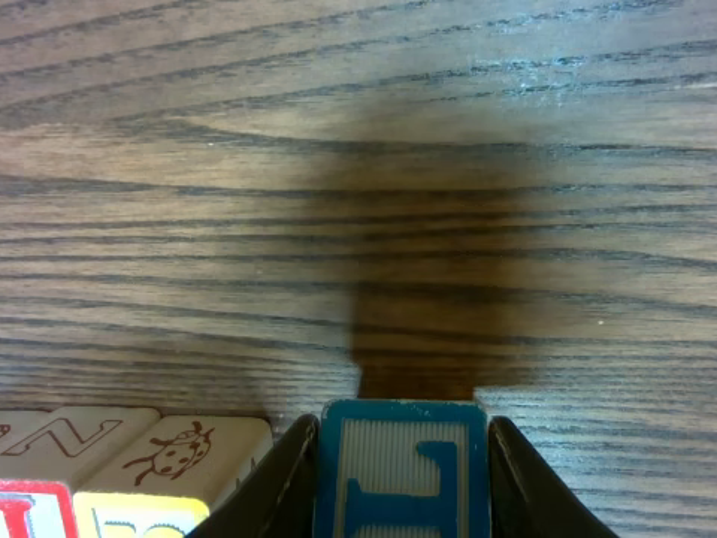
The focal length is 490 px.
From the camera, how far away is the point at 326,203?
4.28 inches

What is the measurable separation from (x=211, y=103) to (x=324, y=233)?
3.8 centimetres

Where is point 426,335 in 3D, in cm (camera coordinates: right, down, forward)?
(1.6, 1.5, 11.0)

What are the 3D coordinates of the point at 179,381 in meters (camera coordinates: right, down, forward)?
(-0.045, 0.029, 0.127)

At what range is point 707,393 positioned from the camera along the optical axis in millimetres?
99

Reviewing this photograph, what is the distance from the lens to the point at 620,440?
10.5 centimetres

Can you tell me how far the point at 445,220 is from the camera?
10.4cm

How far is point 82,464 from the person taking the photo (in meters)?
0.110

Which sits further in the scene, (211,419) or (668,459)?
(211,419)

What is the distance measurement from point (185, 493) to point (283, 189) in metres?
0.065

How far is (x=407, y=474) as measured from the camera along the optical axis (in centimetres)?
8.4

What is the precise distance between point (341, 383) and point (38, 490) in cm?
6.5

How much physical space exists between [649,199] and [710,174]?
0.041 feet

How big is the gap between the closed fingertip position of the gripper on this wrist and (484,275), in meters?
0.039

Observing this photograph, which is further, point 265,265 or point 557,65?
point 265,265

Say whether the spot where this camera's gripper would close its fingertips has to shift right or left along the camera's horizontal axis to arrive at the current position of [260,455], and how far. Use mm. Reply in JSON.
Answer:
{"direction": "left", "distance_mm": 31}

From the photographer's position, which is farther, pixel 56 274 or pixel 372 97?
pixel 56 274

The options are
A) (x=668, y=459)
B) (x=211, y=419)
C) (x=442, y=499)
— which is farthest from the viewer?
(x=211, y=419)

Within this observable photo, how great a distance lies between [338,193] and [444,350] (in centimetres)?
4.3

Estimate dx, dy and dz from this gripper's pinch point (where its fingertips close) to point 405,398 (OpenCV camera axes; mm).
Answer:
(3, -4, 20)

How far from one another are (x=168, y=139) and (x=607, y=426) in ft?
0.392

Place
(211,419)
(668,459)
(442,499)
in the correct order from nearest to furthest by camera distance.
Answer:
(442,499) → (668,459) → (211,419)

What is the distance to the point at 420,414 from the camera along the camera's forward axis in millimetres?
88

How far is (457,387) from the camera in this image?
0.365ft

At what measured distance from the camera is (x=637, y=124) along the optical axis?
0.092 meters

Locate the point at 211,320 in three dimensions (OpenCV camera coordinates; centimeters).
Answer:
(-3.5, 1.3, 12.1)
